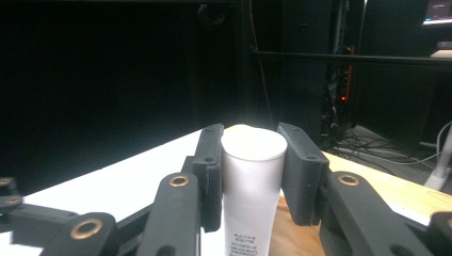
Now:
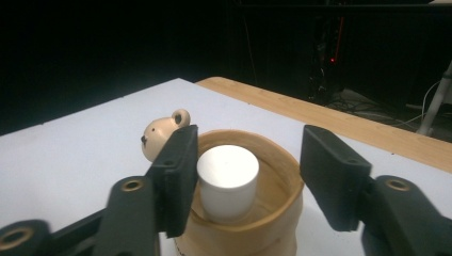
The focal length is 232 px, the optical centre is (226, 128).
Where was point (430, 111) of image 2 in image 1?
[445, 150]
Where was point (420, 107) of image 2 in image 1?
[435, 145]
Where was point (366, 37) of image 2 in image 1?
[375, 78]
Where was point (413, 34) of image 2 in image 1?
[420, 77]
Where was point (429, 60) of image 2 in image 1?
[438, 101]
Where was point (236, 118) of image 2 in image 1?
hidden
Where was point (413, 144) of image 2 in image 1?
[422, 197]
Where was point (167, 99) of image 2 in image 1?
hidden
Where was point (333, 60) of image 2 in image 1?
[344, 98]
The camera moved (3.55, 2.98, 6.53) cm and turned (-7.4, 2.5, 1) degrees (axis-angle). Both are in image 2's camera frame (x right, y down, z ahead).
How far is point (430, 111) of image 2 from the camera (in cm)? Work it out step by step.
In image 1: (445, 150)
Lens distortion: small
Without the rotation = (445, 150) rotated by (7.4, -2.5, -1) degrees = (426, 116)
Parallax in y = 116 − 111 = 5 px, too small to triangulate
Depth by eye ≈ 124.1 cm
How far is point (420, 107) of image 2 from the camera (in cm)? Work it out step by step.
In image 1: (435, 145)
Lens distortion: small
Without the rotation = (435, 145) rotated by (7.4, -2.5, -1) degrees = (417, 111)
Parallax in y = 111 − 107 = 4 px, too small to triangulate
Depth by eye ≈ 140.0 cm
